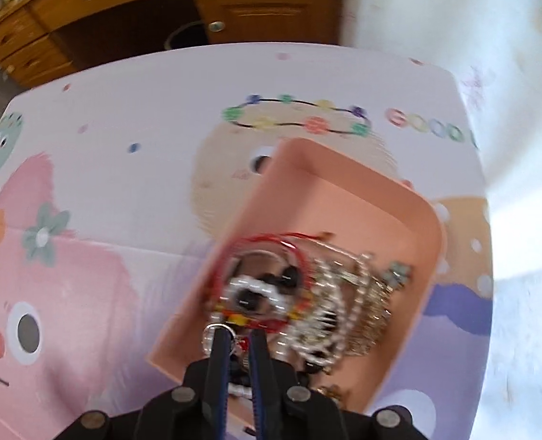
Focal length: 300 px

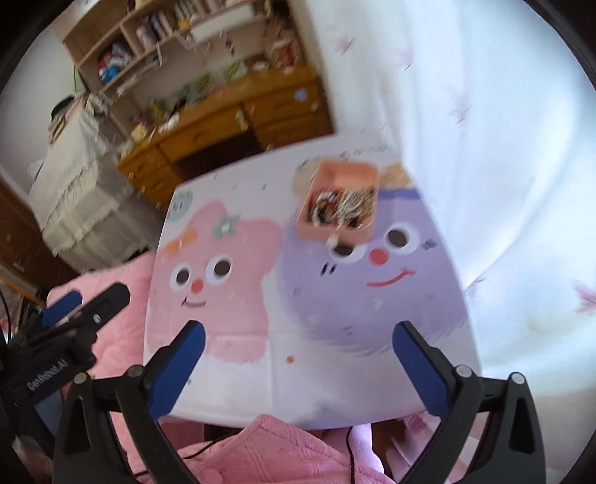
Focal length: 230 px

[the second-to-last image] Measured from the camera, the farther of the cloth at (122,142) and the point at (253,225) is the cloth at (122,142).
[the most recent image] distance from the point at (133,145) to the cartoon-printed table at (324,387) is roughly 144.3 cm
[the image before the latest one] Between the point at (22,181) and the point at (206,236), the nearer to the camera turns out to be the point at (206,236).
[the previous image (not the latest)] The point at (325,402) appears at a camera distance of 6.5 cm.
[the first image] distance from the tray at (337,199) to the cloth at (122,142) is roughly 21.2 cm
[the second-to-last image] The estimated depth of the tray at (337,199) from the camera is 22.4 cm.
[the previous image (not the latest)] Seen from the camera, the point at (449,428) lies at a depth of 16.2 cm.
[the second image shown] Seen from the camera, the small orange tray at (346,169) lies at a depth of 46.4 cm.
